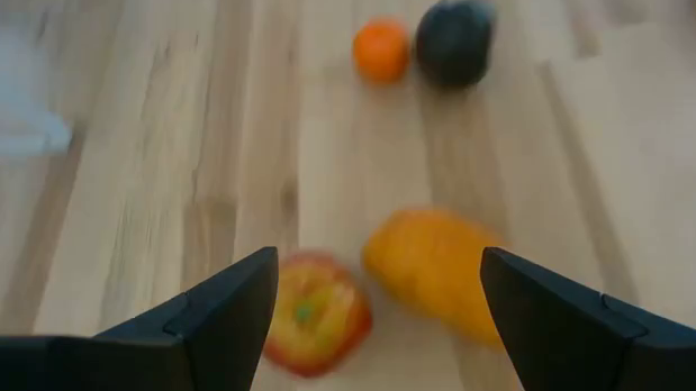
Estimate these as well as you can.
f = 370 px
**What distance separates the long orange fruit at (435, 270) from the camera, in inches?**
Measured from the camera, the long orange fruit at (435, 270) is 6.9 in away.

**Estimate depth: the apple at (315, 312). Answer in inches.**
The range from the camera to the apple at (315, 312) is 6.7 in.

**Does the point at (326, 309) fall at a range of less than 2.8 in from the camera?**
No

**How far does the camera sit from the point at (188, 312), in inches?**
The camera's distance to the point at (188, 312) comes out to 2.6 in.

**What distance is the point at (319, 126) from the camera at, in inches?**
Measured from the camera, the point at (319, 126) is 10.8 in away.

